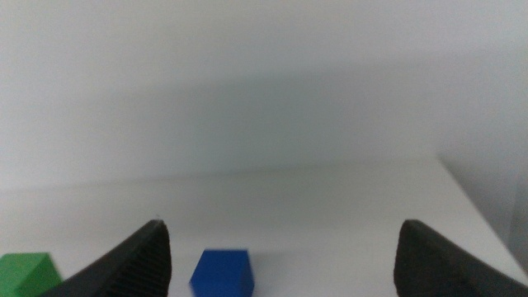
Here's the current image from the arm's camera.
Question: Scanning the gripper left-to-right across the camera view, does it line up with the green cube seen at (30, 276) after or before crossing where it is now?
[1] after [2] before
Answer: [2] before

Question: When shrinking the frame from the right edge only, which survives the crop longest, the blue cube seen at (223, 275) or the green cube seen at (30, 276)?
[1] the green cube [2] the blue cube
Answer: [1] the green cube

